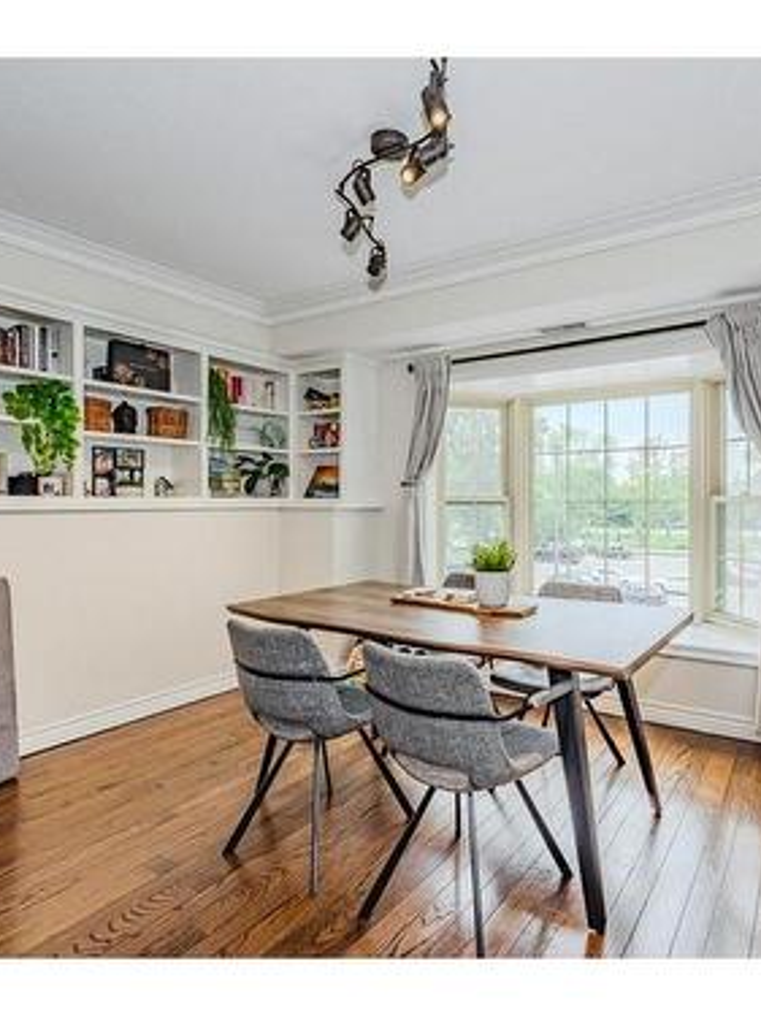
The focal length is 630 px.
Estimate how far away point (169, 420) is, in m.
3.791
